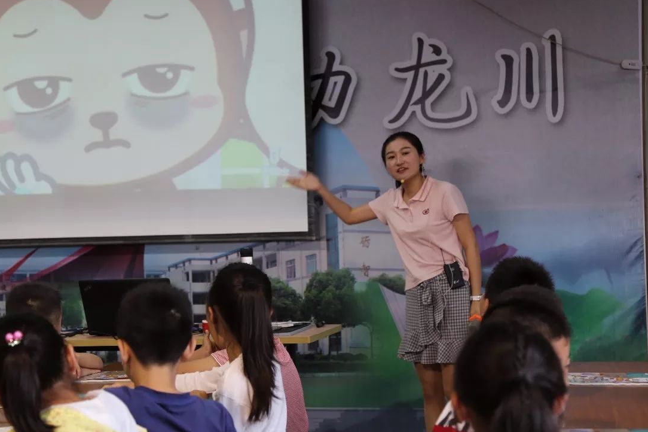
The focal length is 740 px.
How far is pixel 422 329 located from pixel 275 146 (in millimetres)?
1261

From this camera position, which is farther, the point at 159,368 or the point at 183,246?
the point at 183,246

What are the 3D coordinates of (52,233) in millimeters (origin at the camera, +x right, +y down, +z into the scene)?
(-1454, 95, 3994)

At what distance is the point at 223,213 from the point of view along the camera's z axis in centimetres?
386

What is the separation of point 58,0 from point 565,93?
269 cm

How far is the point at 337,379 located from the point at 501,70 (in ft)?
5.75

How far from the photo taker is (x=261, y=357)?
5.74 feet

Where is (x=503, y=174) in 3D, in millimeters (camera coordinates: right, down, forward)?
(881, -204, 3667)

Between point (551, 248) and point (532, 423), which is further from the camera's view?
point (551, 248)

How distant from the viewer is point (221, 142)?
388cm

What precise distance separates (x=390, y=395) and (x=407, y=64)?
5.49ft

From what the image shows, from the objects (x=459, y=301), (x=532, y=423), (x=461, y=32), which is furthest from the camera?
(x=461, y=32)

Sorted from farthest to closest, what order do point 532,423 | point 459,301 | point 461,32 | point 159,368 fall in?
point 461,32
point 459,301
point 159,368
point 532,423

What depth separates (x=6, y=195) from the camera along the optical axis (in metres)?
4.05

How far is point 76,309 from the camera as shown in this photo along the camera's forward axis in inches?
157

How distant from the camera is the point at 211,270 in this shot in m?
3.92

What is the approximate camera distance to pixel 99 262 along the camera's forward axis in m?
4.02

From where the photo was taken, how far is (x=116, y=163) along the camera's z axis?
156 inches

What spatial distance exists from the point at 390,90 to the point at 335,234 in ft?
2.57

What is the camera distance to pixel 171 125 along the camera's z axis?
3.92 meters

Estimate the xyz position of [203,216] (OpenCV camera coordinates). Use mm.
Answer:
(-627, 5, 3878)

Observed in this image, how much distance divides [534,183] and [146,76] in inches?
81.4
